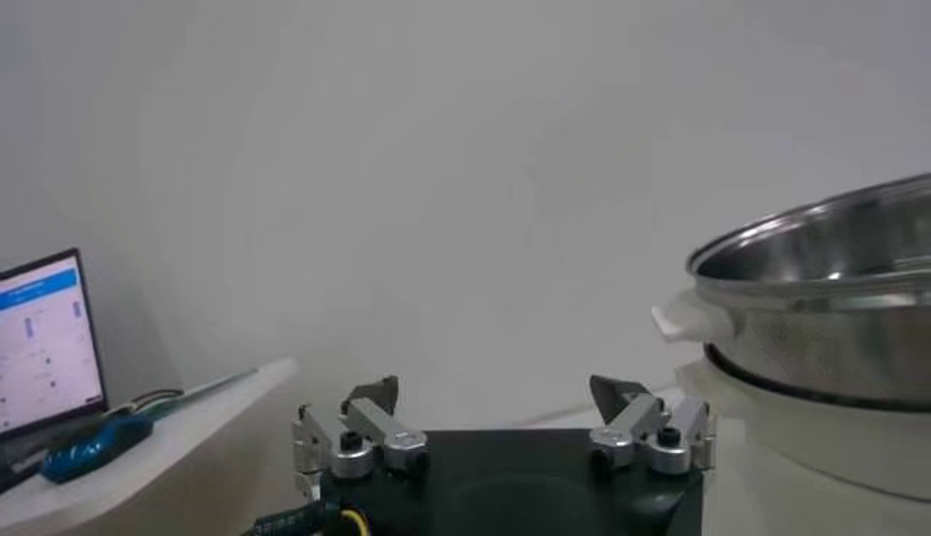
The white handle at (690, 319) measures 0.056 m across.
